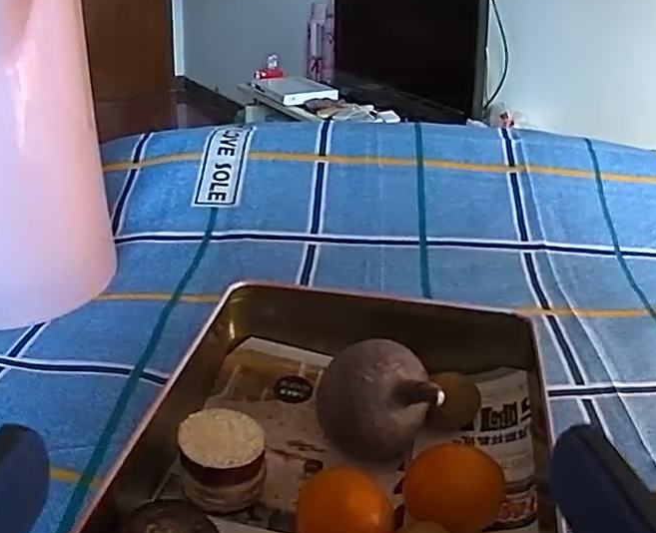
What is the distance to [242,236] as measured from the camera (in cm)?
43.9

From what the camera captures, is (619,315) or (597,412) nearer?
(597,412)

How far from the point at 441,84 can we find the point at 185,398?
66.53 inches

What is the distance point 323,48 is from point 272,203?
7.012 ft

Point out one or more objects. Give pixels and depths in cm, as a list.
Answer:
- small jar [223,459]: 21.6 cm
- large purple fruit [375,399]: 23.8 cm
- pink kettle [1,143]: 29.8 cm

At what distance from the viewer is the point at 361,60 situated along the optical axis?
2.106 metres

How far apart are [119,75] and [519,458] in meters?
4.474

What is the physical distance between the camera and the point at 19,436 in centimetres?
9.3

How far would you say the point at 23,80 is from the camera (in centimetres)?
29.2

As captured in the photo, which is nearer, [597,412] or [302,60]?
[597,412]

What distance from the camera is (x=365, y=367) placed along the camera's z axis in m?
0.243

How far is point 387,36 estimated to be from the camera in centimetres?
193.9

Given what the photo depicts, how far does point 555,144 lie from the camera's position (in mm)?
498

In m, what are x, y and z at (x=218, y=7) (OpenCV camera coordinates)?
(-0.689, -1.653, 3.606)

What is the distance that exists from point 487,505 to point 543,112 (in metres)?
1.670

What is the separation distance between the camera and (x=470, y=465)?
215 millimetres

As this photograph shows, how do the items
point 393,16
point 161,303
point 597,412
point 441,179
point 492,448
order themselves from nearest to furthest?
point 492,448 → point 597,412 → point 161,303 → point 441,179 → point 393,16

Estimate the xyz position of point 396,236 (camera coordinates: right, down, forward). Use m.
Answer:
(0.050, -0.022, 0.442)
